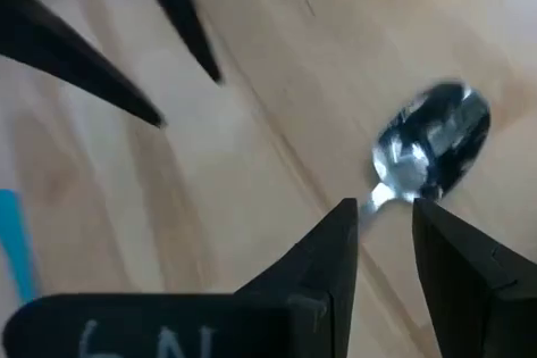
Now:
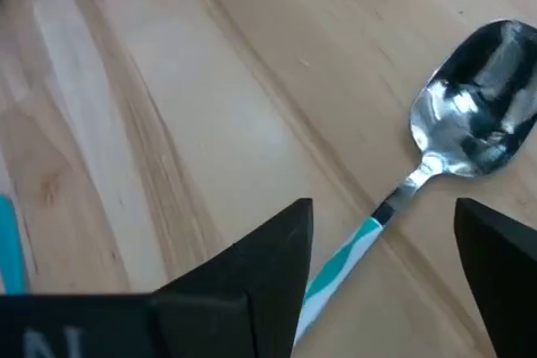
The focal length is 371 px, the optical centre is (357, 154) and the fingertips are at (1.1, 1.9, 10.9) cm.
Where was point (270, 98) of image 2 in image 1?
[259, 125]
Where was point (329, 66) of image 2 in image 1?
[311, 102]
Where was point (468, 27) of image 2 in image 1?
[425, 79]
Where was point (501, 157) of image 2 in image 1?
[441, 190]
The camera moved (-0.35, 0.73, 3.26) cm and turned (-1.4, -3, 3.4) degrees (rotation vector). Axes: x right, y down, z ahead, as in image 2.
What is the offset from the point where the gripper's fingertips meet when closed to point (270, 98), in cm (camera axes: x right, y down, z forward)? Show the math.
Match in image 1: (259, 125)
Lens distortion: small
Without the rotation = (259, 125) rotated by (1.4, 3, -3.4) degrees = (278, 122)
Shift in y = 122 - 98 = 24 px
Pixels from centre = 122 - 154 = -32 px
Depth = (focal length · move down - pixels from centre · move ahead) / shift = (371 · 0.73 - (-32) · 3.26) / 24 = (270.83 - (-104.32)) / 24 = 375.15 / 24 = 15.6 cm
Right of the camera = (x - centre x) · depth / focal length = (270 - 357) · 15.6 / 371 = -3.7 cm
Down from the camera = (y - centre y) · depth / focal length = (98 - 154) · 15.6 / 371 = -2.4 cm
Offset = (right, down, depth) - fingertips = (-3.7, -2.4, 15.6) - (1.1, 1.9, 10.9) = (-4.8, -4.3, 4.7) cm
Would the fingertips close on that exact spot? no
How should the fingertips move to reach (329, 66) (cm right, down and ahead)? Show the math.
Match in image 1: (311, 102)
Lens distortion: small
Without the rotation = (311, 102) rotated by (1.4, 3, -3.4) degrees = (327, 95)
Shift in y = 95 - 66 = 29 px
Pixels from centre = 95 - 154 = -59 px
Depth = (focal length · move down - pixels from centre · move ahead) / shift = (371 · 0.73 - (-59) · 3.26) / 29 = (270.83 - (-192.34)) / 29 = 463.17 / 29 = 16.0 cm
Right of the camera = (x - centre x) · depth / focal length = (329 - 357) · 16.0 / 371 = -1.2 cm
Down from the camera = (y - centre y) · depth / focal length = (66 - 154) · 16.0 / 371 = -3.8 cm
Offset = (right, down, depth) - fingertips = (-1.2, -3.8, 16.0) - (1.1, 1.9, 10.9) = (-2.3, -5.7, 5.1) cm
Would the fingertips close on that exact spot? no
